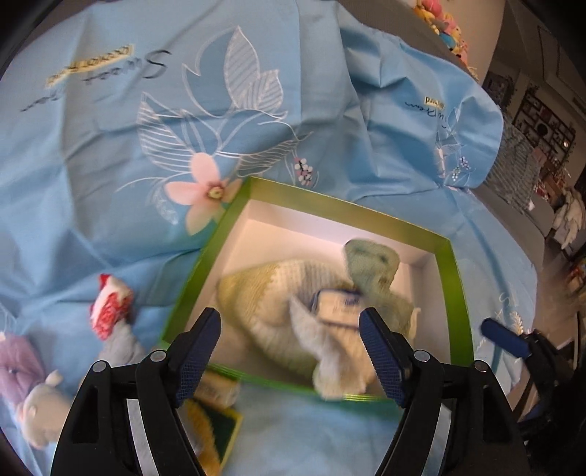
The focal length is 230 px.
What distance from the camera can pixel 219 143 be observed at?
18.8cm

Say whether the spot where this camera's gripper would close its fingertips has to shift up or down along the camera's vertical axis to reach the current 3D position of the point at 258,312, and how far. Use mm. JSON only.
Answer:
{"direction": "down", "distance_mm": 20}

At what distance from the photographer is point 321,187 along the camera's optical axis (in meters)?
0.350

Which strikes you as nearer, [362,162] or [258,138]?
[258,138]

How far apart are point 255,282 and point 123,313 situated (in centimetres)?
14.9

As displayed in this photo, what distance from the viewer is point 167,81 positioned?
0.139 meters

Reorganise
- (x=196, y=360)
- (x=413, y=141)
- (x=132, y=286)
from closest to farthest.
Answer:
(x=196, y=360) → (x=132, y=286) → (x=413, y=141)

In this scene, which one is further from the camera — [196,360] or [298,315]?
[298,315]

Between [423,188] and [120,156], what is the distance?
0.568 metres

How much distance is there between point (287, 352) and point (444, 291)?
206 millimetres

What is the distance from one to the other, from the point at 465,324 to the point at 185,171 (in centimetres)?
32.3

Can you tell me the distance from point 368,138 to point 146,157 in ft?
1.070

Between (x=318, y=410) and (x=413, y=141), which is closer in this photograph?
(x=318, y=410)

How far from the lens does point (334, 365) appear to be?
0.117m

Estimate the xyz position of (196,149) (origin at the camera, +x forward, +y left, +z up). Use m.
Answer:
(0.183, 0.088, 0.093)

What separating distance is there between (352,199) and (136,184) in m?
0.344

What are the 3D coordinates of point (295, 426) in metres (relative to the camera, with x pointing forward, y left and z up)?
(0.160, -0.005, -0.162)

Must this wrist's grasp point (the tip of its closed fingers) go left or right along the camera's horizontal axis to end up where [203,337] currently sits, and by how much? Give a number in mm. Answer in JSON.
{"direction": "left", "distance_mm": 37}

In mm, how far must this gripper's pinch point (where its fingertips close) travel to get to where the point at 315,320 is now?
17

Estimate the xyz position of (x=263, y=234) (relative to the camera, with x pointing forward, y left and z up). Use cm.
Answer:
(28.7, 3.5, 1.9)

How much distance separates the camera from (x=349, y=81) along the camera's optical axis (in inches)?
8.50

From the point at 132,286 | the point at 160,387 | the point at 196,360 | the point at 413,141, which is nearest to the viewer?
the point at 160,387

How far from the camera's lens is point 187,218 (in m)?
0.211

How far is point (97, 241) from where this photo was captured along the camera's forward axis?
169mm

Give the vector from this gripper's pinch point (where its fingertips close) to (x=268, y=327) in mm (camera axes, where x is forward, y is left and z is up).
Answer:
(49, 18, -30)

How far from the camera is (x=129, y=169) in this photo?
0.162 m

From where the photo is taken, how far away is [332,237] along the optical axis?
0.291 meters
